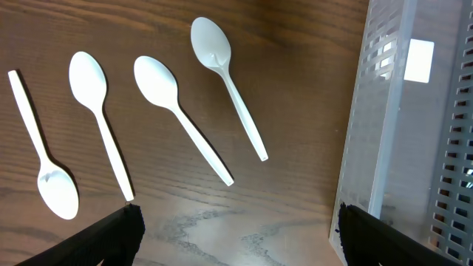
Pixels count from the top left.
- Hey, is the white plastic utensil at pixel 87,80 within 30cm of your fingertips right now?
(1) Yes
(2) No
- 1
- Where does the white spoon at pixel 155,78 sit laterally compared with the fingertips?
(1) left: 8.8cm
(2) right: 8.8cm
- 1
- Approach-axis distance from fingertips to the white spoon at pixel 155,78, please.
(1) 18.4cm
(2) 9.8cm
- 1
